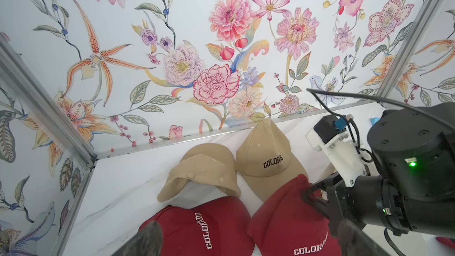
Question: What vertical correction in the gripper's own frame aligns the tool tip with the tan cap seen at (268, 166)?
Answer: 0.220 metres down

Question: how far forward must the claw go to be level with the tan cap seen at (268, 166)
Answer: Approximately 0.337 metres

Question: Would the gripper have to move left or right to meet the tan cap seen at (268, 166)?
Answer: Right

